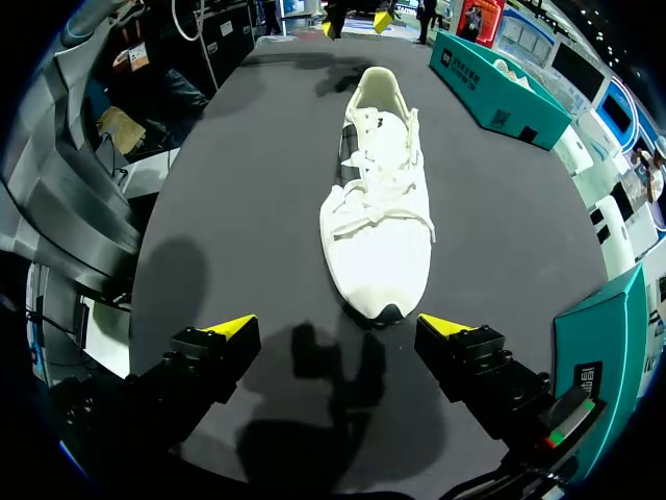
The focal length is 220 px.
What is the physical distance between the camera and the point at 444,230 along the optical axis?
25.3cm

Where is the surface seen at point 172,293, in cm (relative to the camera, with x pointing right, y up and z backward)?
(-20.6, -6.6, -21.2)

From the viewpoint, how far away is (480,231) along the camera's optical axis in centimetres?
25.2

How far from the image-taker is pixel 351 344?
19.9cm

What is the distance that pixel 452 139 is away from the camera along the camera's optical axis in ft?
1.087

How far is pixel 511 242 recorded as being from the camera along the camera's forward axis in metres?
0.247

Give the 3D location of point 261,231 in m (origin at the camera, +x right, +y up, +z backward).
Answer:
(-0.089, 0.009, -0.249)

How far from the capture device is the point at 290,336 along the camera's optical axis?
0.201 meters

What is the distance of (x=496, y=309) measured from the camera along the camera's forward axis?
0.208 metres

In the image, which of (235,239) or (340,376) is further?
(235,239)

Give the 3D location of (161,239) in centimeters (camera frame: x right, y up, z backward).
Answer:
(-25.1, 0.1, -24.2)

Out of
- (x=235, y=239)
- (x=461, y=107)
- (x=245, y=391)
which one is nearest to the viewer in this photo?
(x=245, y=391)

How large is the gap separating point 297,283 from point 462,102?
55.1 centimetres

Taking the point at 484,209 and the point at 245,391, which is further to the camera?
the point at 484,209

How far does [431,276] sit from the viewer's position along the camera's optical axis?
0.749 ft

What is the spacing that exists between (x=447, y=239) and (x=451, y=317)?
0.311 feet

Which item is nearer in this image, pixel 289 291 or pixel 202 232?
pixel 289 291

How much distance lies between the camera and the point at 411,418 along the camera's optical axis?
0.162 m

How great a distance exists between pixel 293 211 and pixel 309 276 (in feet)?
0.270

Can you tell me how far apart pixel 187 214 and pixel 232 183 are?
0.260ft

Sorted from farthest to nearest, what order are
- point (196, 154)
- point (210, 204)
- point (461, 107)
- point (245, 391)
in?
point (461, 107)
point (196, 154)
point (210, 204)
point (245, 391)

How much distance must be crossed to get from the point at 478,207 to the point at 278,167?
292 millimetres

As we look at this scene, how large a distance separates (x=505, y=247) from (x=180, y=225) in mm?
454
